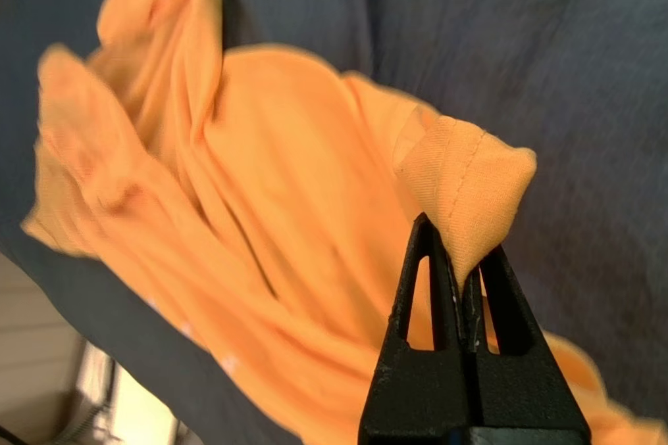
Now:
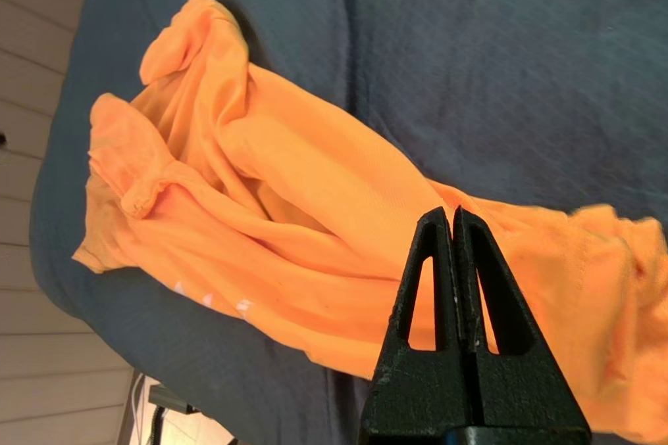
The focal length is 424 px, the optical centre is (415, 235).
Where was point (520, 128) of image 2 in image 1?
[555, 246]
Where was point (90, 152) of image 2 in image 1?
[39, 123]
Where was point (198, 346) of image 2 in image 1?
[172, 364]
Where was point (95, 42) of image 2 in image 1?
out of view
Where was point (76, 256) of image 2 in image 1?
[26, 225]
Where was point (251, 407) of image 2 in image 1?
[229, 438]
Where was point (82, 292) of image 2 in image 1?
[37, 265]
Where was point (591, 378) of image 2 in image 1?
out of view
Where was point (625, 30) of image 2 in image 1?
out of view
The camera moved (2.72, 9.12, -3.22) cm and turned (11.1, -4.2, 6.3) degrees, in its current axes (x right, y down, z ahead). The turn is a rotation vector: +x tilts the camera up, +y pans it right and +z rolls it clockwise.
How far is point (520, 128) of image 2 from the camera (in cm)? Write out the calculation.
In image 1: (555, 246)
Lens distortion: small
Corrected for the turn = (555, 246) rotated by (-11.1, 4.2, -6.3) degrees = (599, 313)
Shift in y = 313 - 128 = 185 px
Pixels from centre = 313 - 235 = 78 px
Depth = (focal length × move down - pixels from centre × move ahead) / shift = (424 × 9.12 - 78 × (-3.22)) / 185 = (3866.88 - (-251.16)) / 185 = 4118.04 / 185 = 22.3 cm
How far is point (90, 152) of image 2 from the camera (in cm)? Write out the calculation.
In image 1: (39, 123)
Lens distortion: too large to triangulate
Depth by eye ≈ 40.4 cm
